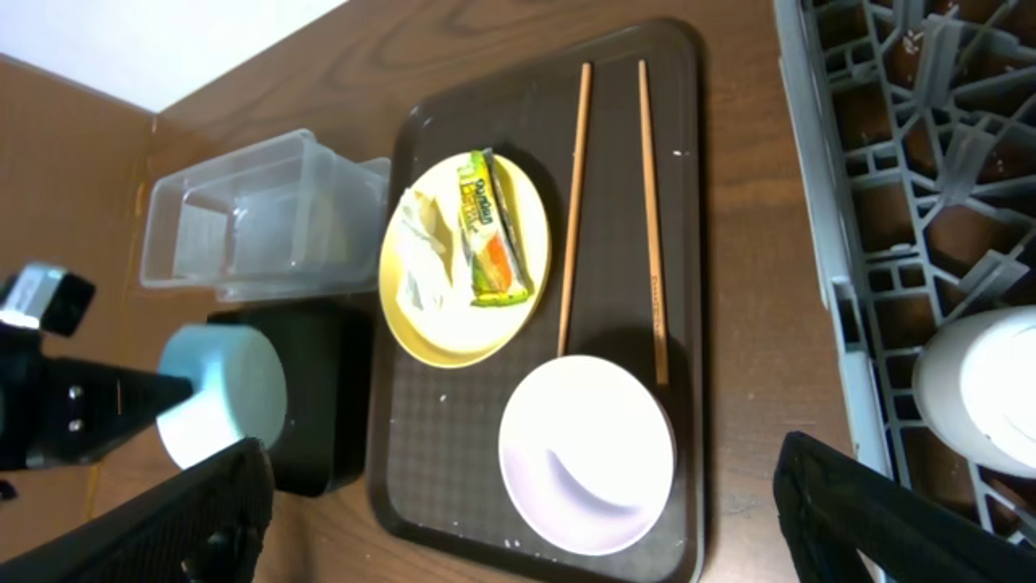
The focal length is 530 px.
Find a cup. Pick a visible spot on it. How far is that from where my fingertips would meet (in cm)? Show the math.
Where the fingertips would meet: at (511, 482), depth ≈ 9.5 cm
Cup: at (980, 389), depth ≈ 17.9 cm
Forward = object depth - fingertip depth = 17.9 - 9.5 = 8.4 cm
Right of the fingertips ≈ 16.1 cm
Down from the fingertips ≈ 0.0 cm
Distance = √(forward² + right² + down²) = √(8.4² + 16.1² + 0.0²) = 18.2 cm
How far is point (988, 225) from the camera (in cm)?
26.1
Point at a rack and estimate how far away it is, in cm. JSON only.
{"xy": [923, 146], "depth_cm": 27.8}
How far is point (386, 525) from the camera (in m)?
0.47
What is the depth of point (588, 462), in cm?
36.3
